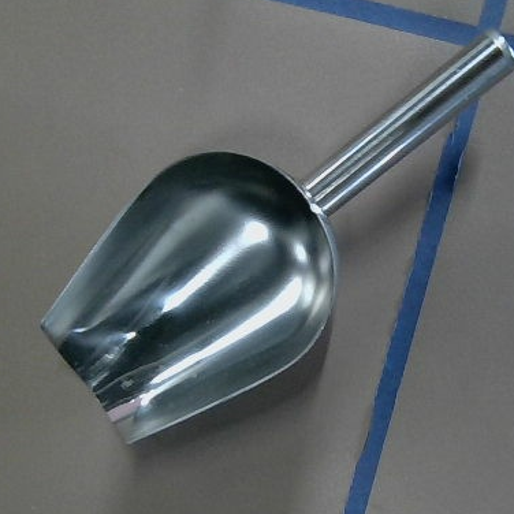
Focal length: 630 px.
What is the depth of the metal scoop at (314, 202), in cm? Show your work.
Physical size ≈ 23.2 cm
Edges: (81, 378), (512, 53)
Size in the image = √((512 − 81)² + (378 − 53)²) = 540 px
Depth = focal length × physical size / size in the image = 630 × 23.2 / 540 = 27.1 cm
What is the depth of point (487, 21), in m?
0.291
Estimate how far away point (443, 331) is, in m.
0.298
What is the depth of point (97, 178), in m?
0.307
